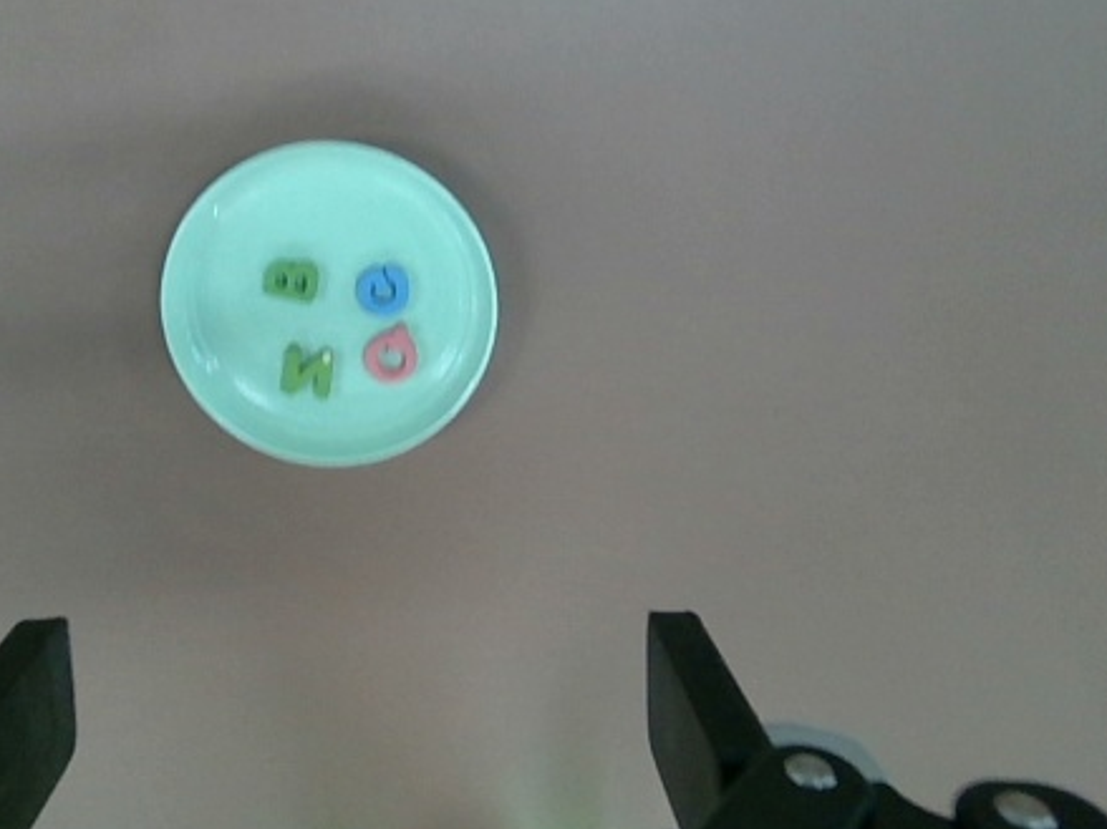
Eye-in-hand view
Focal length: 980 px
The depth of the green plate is 23.4 inches.
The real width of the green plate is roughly 7.7 inches.
